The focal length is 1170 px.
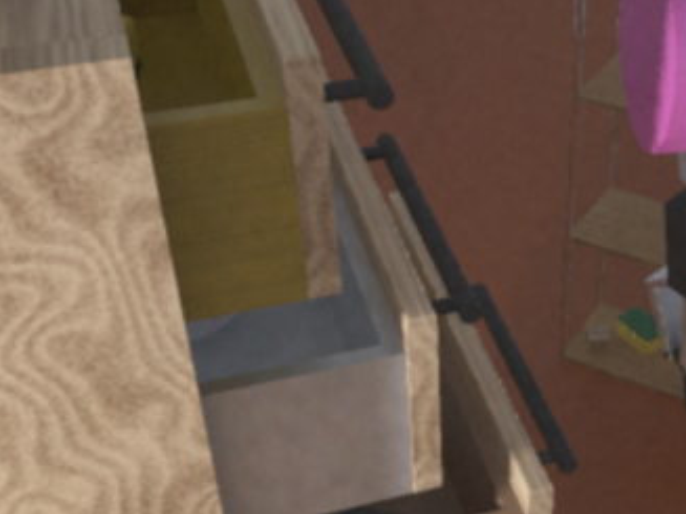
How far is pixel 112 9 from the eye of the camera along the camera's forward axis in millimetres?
370

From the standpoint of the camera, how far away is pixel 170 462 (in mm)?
435

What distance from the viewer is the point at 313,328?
0.602m

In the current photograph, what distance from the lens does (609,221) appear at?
6.838 feet
